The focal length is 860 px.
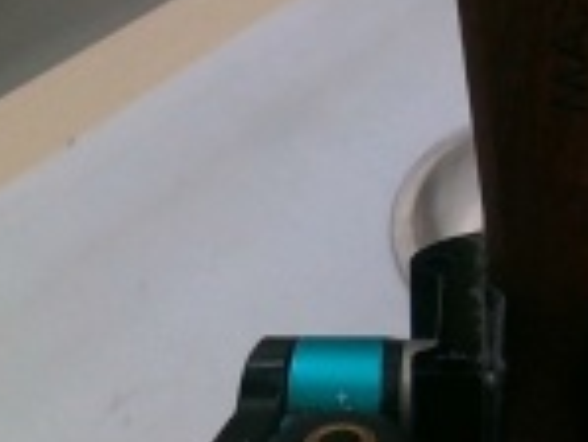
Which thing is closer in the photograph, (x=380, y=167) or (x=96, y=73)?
(x=380, y=167)

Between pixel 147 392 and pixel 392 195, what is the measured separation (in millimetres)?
137

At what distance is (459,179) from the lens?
0.387 metres

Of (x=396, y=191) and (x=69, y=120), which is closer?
(x=396, y=191)

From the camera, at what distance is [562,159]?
0.258 ft

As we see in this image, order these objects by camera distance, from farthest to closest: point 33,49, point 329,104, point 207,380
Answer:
point 33,49 > point 329,104 > point 207,380

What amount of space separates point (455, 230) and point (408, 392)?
0.295 m

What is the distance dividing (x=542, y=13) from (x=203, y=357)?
288 millimetres

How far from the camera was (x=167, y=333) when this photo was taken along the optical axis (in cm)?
35.3

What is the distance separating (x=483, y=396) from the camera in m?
0.074

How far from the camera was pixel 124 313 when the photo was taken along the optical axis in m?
0.362

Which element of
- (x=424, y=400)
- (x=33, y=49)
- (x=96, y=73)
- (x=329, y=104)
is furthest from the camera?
(x=33, y=49)

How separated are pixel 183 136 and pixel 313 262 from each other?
4.06 inches

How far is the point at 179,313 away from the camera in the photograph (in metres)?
0.359

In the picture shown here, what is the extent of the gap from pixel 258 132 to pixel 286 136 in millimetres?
14

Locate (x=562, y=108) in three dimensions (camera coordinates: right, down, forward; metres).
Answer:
(0.024, -0.010, 0.075)

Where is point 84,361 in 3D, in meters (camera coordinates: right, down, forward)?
(-0.078, 0.055, 0.349)

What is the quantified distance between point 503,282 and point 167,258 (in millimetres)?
299

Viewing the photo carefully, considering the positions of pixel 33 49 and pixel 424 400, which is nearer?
pixel 424 400

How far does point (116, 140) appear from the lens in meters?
0.431

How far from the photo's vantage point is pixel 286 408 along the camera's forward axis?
8.2 cm

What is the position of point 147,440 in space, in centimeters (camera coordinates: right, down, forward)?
(-5.1, 8.0, 32.2)

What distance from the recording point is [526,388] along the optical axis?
0.306ft
